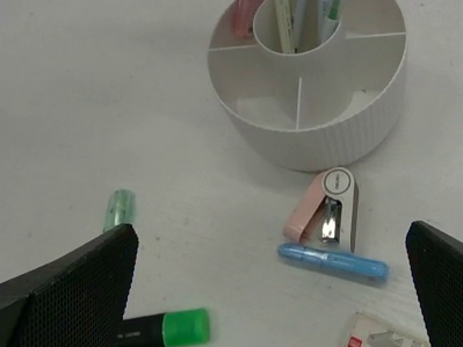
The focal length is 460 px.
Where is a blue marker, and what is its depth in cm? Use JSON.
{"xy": [342, 261], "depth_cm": 33.3}
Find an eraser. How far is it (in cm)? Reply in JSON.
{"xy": [376, 342], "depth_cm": 31.4}
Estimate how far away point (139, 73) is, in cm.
48.3
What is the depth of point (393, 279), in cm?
34.1
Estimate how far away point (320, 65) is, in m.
0.309
